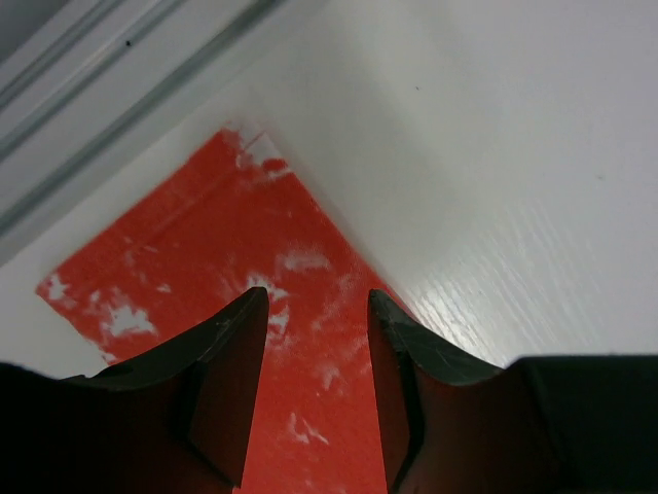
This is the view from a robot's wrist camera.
Which way should the gripper move sideways to line up with the hem at 154,218, left or right?
=> left
Would the fingertips overshoot the trousers at 194,257 if the gripper advanced 0.028 meters?
=> no
how far and which way, in camera directions (left/right, up/down, forward/back), is the trousers at 194,257 from the hem at 154,218?
=> 0.019 meters right; 0.019 meters down; 0.002 meters forward
